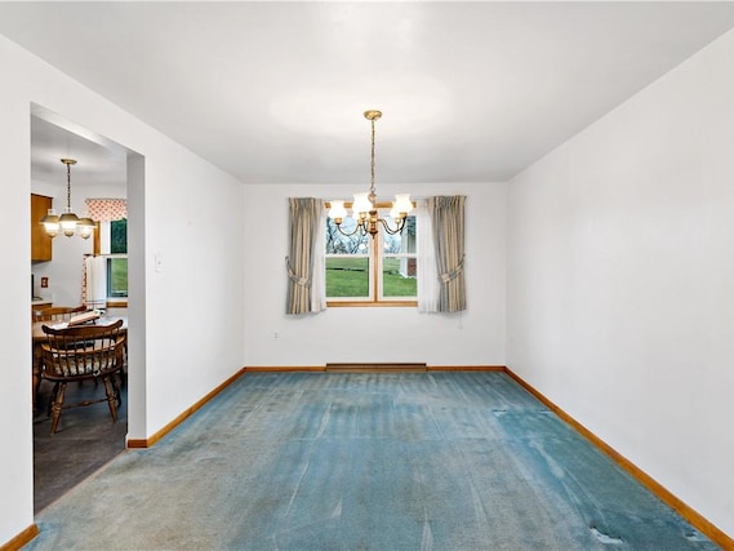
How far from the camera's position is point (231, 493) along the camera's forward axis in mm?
2480

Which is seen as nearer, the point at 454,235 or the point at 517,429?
the point at 517,429

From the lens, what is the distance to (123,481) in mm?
2619

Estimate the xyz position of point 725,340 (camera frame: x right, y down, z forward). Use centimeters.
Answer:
(174, 31, 196)

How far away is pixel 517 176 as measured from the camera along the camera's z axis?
4886 millimetres

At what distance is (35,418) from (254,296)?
253 centimetres

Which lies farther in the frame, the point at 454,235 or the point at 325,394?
the point at 454,235

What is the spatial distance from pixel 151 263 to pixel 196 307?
0.89 metres

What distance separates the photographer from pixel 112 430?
346 centimetres

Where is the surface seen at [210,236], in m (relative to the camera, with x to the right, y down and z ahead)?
(-1.67, -0.41, 4.38)

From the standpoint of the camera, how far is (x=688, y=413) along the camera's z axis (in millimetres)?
2203

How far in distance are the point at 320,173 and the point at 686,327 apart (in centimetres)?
373

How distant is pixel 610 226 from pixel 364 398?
279 cm

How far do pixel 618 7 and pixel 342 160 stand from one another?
281 centimetres

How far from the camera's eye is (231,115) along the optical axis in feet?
9.71

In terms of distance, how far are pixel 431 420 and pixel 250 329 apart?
2865mm

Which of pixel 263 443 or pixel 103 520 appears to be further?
pixel 263 443

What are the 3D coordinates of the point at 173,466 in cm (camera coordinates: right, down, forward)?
(-133, 132, 282)

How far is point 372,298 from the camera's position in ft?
18.2

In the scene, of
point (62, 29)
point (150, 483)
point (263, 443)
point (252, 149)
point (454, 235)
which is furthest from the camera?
point (454, 235)

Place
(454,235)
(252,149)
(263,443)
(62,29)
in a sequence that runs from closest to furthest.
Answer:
(62,29) → (263,443) → (252,149) → (454,235)

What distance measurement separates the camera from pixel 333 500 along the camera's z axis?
2389mm

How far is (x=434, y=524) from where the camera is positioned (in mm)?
2156
